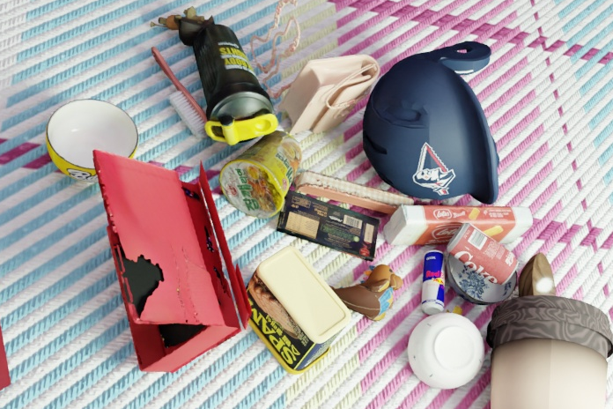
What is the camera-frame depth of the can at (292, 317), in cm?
104.4
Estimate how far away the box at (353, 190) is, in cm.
121.7
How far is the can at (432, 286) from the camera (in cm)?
119.0
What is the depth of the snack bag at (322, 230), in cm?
118.9
